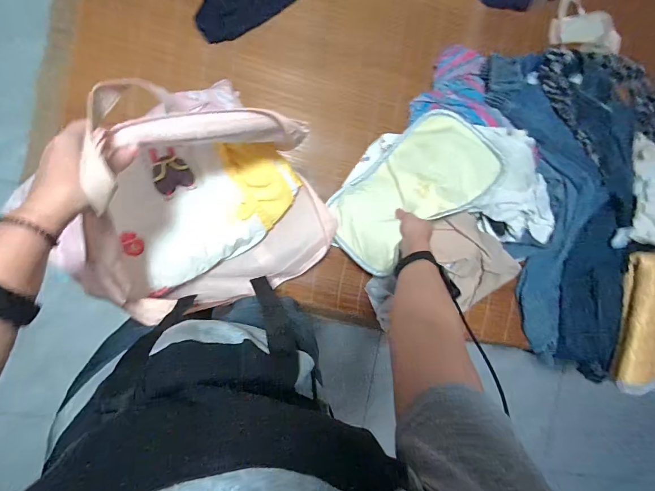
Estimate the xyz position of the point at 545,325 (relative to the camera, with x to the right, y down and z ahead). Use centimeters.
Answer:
(53.4, 19.6, 83.2)

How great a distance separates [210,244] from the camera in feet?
2.041

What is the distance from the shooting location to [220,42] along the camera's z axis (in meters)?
0.736

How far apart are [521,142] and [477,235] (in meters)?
0.206

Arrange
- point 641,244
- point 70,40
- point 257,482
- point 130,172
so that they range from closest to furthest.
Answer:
point 257,482 → point 130,172 → point 70,40 → point 641,244

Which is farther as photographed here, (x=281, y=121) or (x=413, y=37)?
(x=413, y=37)

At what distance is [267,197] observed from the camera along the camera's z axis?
2.070 feet

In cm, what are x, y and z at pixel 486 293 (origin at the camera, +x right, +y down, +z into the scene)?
(38.2, 11.5, 81.4)

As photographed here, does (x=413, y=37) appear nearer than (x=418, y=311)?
No

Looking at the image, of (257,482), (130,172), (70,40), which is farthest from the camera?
(70,40)

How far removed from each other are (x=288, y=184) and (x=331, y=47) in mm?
341

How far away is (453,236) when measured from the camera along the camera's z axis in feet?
2.459

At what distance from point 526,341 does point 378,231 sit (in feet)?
1.640

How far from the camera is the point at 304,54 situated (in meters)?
0.745

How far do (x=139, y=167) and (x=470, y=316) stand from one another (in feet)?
2.486

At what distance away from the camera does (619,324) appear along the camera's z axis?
0.819 meters

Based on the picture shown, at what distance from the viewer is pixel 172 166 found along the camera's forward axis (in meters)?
0.593

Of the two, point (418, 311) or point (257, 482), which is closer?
point (257, 482)

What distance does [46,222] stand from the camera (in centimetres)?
30.2

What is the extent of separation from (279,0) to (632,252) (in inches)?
38.89

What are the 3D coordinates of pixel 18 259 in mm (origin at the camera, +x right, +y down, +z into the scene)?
(-258, 12, 284)

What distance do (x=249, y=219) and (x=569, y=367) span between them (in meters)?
0.975

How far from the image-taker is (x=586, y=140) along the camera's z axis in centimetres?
72.1
